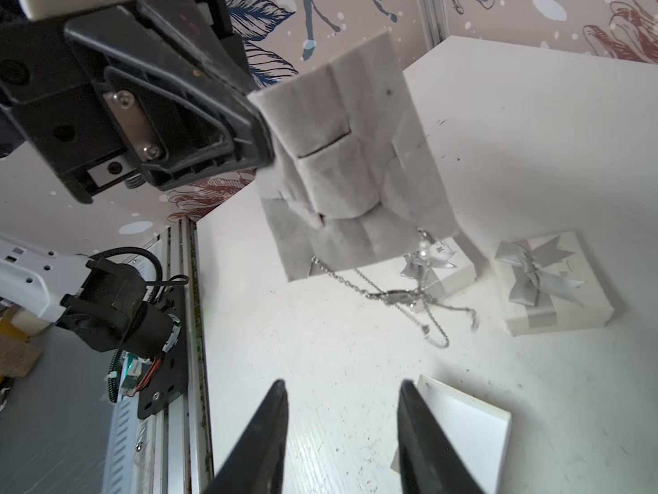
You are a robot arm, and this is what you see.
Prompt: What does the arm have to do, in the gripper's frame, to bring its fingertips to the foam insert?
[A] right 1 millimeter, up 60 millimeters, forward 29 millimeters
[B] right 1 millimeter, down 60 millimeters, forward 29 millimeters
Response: [A]

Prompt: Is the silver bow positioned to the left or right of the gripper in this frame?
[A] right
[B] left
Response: [A]

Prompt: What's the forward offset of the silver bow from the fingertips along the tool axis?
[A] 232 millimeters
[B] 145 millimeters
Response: [B]

